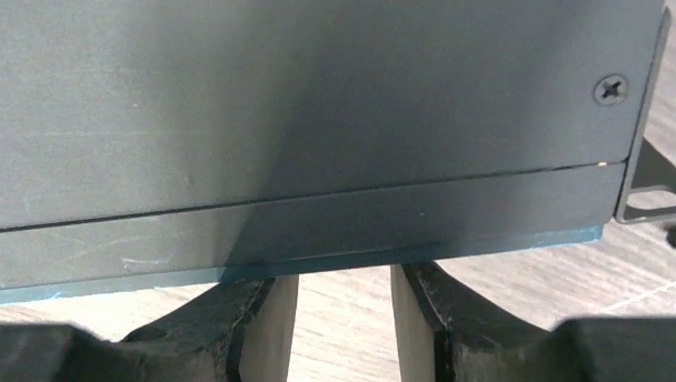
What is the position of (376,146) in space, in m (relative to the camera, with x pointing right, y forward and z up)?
(0.007, 0.091, 0.009)

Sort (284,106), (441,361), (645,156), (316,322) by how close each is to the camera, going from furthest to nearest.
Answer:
(316,322), (645,156), (284,106), (441,361)

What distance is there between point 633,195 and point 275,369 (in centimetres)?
11.1

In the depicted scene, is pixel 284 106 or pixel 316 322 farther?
pixel 316 322

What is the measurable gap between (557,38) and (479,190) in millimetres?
32

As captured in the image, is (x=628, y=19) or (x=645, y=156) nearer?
(x=628, y=19)

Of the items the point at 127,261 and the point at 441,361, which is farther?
the point at 127,261

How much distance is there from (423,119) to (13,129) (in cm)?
7.5

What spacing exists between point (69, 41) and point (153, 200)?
1.26 inches

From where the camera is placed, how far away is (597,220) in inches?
3.96

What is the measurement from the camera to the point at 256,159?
0.09 meters

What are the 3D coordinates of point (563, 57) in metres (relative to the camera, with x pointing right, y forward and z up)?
(0.040, 0.083, 0.024)

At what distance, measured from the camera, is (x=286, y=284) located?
119 millimetres

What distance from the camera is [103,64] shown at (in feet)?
0.27

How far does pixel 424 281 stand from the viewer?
0.10 metres

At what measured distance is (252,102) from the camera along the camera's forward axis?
0.09 meters

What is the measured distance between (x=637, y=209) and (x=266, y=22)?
0.12 meters

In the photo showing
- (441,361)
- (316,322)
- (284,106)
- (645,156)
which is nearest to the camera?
(441,361)

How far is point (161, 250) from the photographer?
101mm

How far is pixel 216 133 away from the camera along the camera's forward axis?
0.293ft

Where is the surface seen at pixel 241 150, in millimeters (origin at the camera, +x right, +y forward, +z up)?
(-18, 91, 8)

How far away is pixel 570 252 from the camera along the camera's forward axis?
0.15m
